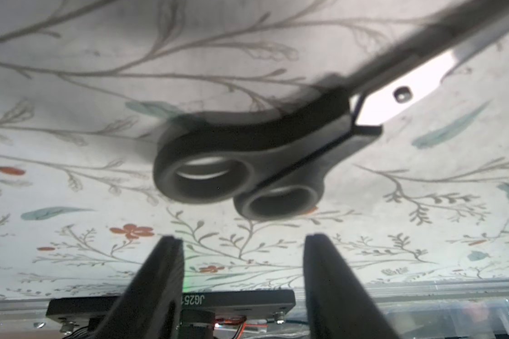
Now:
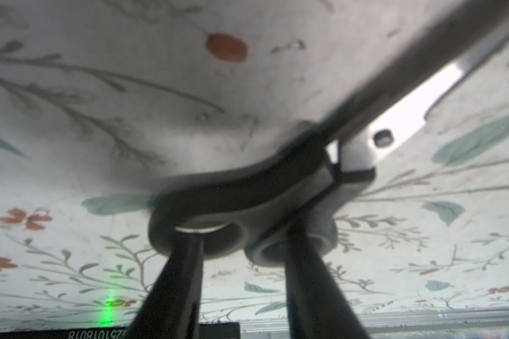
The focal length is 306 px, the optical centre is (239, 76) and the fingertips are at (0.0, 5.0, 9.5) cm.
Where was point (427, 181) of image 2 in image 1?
out of view
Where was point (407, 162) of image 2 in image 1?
[501, 151]
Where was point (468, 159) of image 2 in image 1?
out of view
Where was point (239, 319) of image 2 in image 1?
[296, 286]
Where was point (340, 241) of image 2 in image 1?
[419, 216]
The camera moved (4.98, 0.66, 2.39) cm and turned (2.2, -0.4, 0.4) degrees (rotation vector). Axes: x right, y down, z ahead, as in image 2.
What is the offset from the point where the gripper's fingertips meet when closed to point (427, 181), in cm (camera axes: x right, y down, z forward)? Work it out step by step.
Same point in image 1: out of view, so can't triangulate
Depth by eye ≈ 9.4 cm
Right of the camera ≈ 5.8 cm
Down from the camera ≈ 3.0 cm
Offset = (right, down, depth) − fingertips = (5.8, 3.0, 9.4) − (0.0, 5.0, 9.5) = (5.8, -2.0, -0.1) cm
Is that point where the fingertips would close? no
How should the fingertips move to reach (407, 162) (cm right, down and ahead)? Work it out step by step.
Same point in image 1: (501, 151)
Lens distortion: small
Without the rotation = (501, 151) rotated by (-2.2, 0.4, -0.4) degrees = (508, 162)
Disparity in x = 508 − 407 = 101 px
Pixels from centre = 508 − 239 = 269 px
Depth = (focal length × move right − pixels from centre × move ahead) ÷ disparity = (306 × 4.98 − 269 × 2.39) ÷ 101 = (1523.88 − 642.91) ÷ 101 = 880.97 ÷ 101 = 8.7 cm
Right of the camera = (x − centre x) × depth ÷ focal length = (407 − 239) × 8.7 ÷ 306 = 4.8 cm
Down from the camera = (y − centre y) × depth ÷ focal length = (162 − 76) × 8.7 ÷ 306 = 2.4 cm
Offset = (right, down, depth) − fingertips = (4.8, 2.4, 8.7) − (0.0, 5.0, 9.5) = (4.8, -2.6, -0.8) cm
Is that point where the fingertips would close? no
